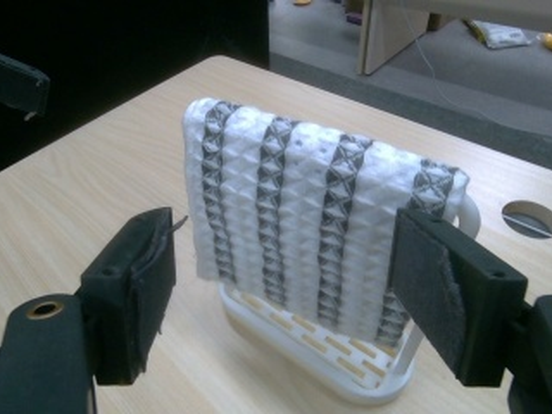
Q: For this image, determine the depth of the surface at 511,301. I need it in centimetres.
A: Close to 7.0 cm.
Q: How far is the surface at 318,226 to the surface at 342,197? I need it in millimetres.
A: Around 22 mm, point to point.
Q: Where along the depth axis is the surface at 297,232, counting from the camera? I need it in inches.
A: Estimated at 7.5 in.
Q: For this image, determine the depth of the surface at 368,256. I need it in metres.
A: Roughly 0.174 m from the viewpoint.
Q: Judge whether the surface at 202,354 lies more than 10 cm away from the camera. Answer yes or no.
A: yes
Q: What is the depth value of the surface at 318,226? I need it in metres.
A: Roughly 0.180 m.
